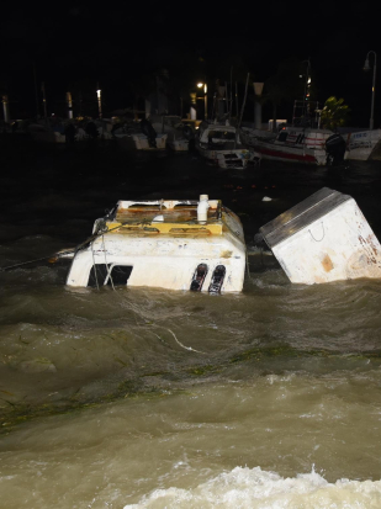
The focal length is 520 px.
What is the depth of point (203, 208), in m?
6.688
